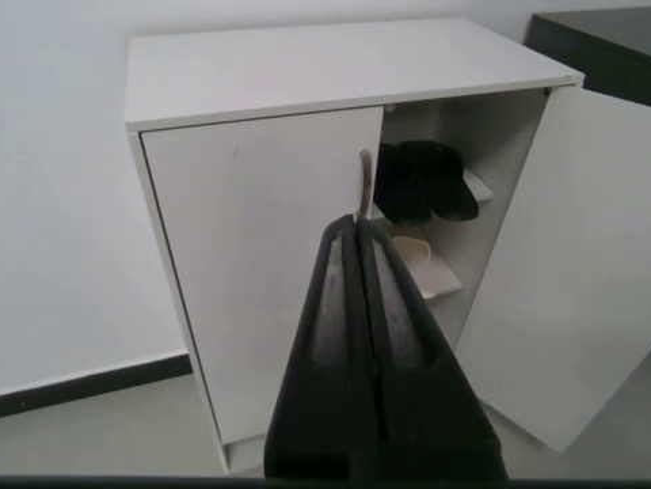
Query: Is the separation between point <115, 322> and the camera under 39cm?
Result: nope
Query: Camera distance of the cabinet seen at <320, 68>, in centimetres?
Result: roughly 41.5cm
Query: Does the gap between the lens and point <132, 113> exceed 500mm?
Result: nope
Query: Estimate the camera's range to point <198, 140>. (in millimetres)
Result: roughly 346mm
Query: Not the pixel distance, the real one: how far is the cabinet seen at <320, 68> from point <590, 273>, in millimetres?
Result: roughly 388mm
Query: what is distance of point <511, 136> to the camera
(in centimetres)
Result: roughly 53.4cm
